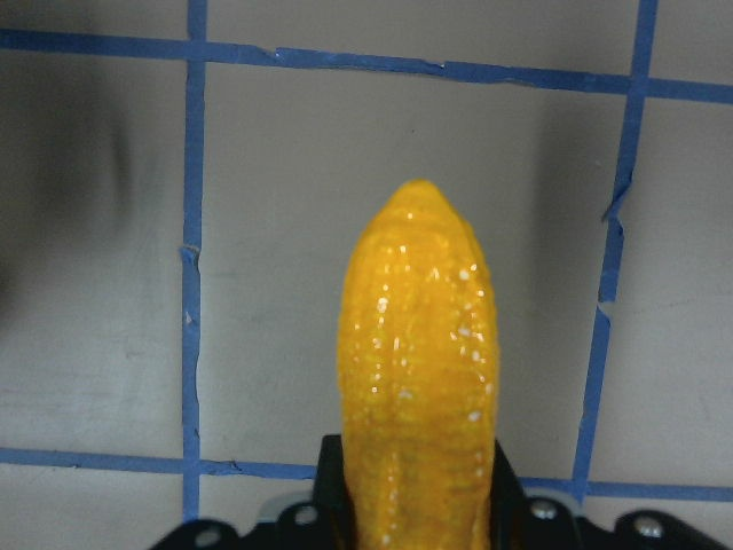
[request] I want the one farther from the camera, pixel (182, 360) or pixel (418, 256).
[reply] pixel (182, 360)
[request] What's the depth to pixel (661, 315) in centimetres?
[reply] 30.6
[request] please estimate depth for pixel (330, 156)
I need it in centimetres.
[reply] 28.7
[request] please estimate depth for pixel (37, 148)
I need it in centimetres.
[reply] 28.3
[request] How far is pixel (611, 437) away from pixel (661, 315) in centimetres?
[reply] 7.9
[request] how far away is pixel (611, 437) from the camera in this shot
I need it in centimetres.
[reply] 31.8
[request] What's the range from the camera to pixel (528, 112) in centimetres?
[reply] 28.5
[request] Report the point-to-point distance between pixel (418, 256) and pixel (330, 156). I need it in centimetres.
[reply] 17.0
